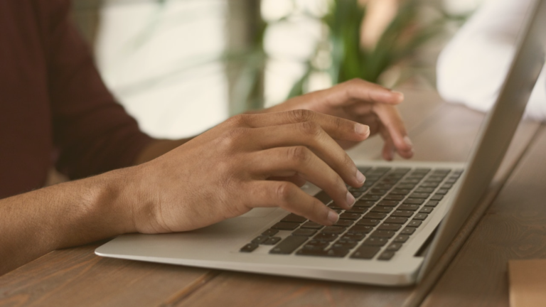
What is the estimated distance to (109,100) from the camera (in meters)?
1.17

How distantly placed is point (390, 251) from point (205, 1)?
2.48 meters

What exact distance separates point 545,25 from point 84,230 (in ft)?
1.70

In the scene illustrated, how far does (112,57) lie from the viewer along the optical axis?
7.15 feet

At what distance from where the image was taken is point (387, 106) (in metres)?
0.82

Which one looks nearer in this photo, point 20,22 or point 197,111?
point 20,22

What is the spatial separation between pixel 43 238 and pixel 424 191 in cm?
44

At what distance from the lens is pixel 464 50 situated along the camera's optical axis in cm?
122

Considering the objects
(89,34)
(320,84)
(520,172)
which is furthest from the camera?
(320,84)

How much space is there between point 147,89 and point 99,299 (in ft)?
6.67

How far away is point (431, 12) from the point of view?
2.74 meters

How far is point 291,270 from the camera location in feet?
1.38

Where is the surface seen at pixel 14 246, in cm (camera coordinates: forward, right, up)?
(57, -28, -10)

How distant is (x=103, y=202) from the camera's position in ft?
1.84

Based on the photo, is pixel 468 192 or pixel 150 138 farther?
pixel 150 138

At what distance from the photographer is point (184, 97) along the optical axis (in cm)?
264

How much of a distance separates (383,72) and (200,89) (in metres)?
0.94

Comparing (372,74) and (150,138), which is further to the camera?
(372,74)

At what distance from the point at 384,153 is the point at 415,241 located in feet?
1.37

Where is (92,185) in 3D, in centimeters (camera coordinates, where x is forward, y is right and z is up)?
(58, -20, -4)

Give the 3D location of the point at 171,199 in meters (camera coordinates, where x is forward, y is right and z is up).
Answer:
(0.54, -0.10, -0.05)

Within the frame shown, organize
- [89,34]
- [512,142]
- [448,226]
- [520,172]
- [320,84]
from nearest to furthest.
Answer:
[448,226]
[520,172]
[512,142]
[89,34]
[320,84]

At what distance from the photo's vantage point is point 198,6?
2666 millimetres
